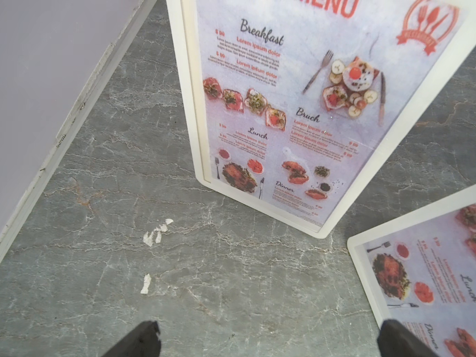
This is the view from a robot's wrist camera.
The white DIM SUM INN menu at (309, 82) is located 5.3 in from the end effector's fingertips.
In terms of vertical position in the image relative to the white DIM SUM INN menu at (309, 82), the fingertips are further down.
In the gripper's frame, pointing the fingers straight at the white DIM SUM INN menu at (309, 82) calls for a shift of 1.2 in right and 3.4 in up.
